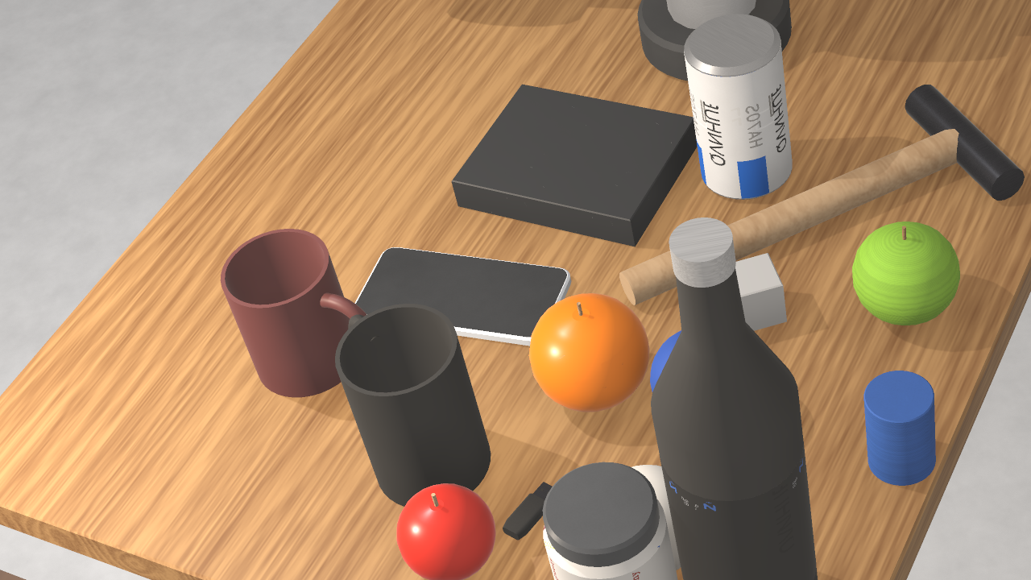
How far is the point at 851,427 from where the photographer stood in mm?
1150

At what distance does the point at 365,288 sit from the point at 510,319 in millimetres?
116

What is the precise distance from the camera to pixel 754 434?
91.0 cm

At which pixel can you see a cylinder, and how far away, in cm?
(900,427), 107.2 cm

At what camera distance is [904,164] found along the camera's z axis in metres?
1.274

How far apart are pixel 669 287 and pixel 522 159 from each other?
0.167 metres

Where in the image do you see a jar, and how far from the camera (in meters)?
(606,526), 0.957 meters

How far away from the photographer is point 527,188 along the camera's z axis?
4.336ft

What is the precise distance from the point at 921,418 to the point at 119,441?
0.542 m

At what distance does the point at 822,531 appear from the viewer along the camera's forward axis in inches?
43.23

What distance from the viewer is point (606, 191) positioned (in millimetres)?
1304

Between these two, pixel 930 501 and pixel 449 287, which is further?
pixel 449 287

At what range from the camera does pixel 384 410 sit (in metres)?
1.097

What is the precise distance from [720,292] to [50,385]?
2.027 feet

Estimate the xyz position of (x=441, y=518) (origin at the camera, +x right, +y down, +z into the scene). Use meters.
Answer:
(-0.044, 0.136, 1.087)

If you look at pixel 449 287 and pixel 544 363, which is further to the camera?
pixel 449 287

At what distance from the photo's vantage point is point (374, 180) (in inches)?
55.08

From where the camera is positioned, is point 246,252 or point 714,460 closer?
point 714,460

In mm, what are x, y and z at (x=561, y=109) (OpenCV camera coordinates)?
(35, -136, 1376)
